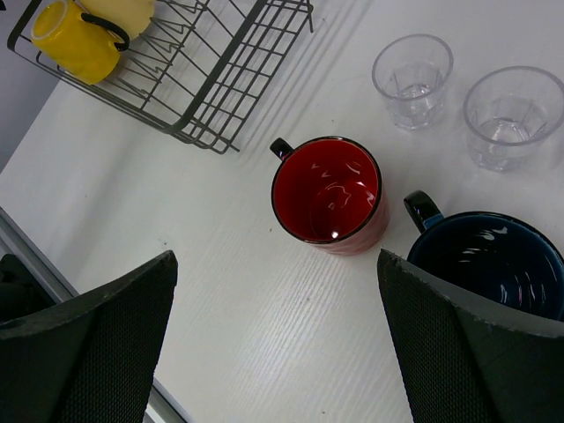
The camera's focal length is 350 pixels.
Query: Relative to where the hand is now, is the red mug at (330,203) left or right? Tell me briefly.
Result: Right!
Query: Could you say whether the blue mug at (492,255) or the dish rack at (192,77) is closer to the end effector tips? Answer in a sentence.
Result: Closest is the blue mug.
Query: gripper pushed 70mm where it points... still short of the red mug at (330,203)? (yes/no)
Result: Yes
